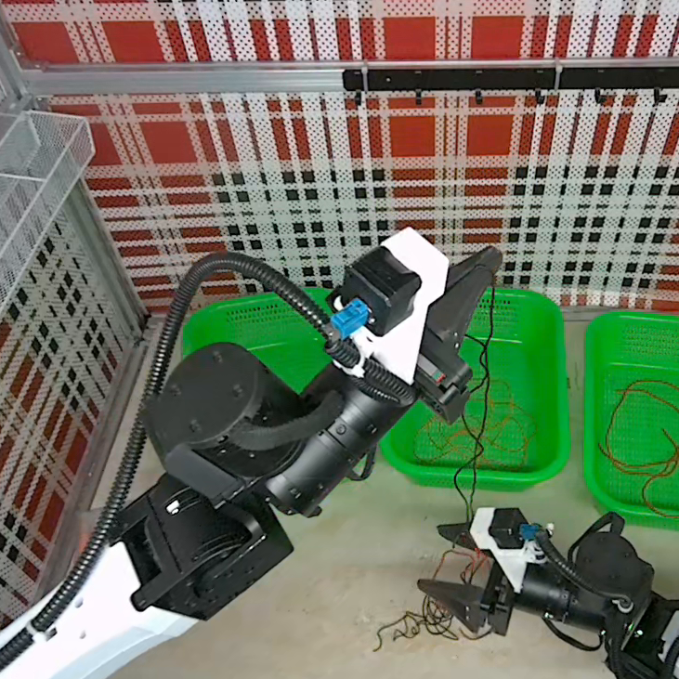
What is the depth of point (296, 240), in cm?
116.3
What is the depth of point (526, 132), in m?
1.007
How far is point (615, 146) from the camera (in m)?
1.029
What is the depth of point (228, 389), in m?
0.335
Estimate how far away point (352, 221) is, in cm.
113.6
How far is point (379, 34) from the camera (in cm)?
88.9
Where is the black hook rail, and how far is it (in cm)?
(420, 83), 89.7 cm
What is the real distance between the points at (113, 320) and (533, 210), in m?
0.763
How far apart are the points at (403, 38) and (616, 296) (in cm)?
60.9
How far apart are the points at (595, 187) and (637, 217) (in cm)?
10.6
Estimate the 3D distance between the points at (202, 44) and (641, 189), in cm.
68.2
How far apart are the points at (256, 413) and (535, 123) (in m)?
0.804
